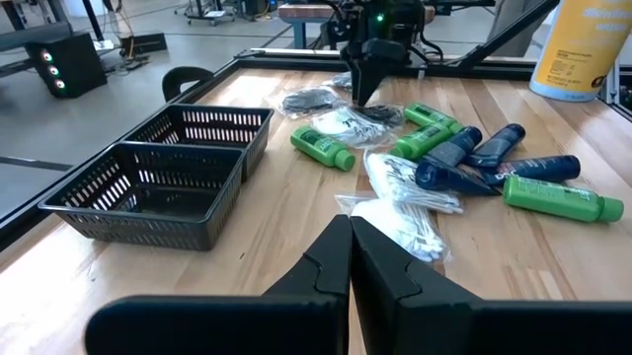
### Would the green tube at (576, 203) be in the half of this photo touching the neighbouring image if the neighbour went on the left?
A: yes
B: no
B: no

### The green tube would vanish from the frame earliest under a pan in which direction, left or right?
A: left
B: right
A: left

